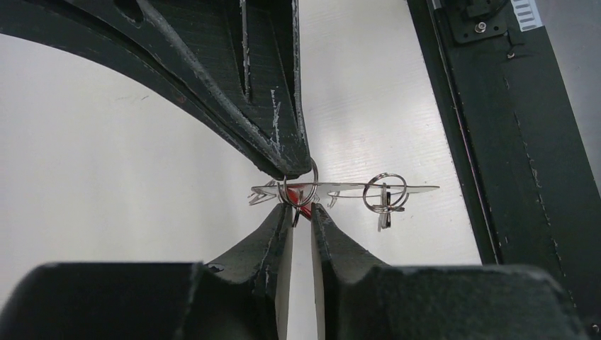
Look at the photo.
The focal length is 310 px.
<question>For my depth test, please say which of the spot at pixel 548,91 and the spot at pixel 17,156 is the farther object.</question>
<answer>The spot at pixel 17,156.</answer>
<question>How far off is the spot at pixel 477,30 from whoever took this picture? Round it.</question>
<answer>~41 centimetres.</answer>
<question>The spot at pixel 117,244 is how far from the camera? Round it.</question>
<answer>~46 centimetres.</answer>
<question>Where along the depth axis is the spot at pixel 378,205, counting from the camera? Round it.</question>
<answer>~41 centimetres.</answer>
